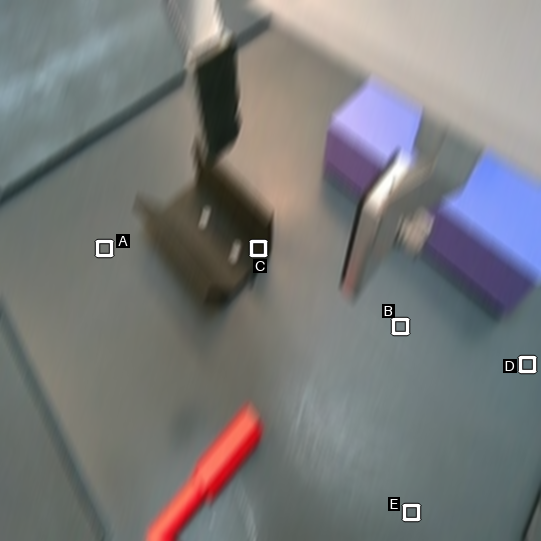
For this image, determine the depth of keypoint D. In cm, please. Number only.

30.4

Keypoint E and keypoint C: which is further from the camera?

keypoint C

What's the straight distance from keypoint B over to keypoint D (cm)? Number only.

11.6

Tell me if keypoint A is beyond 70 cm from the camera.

No.

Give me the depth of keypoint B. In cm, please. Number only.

32.1

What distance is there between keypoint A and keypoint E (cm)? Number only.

34.7

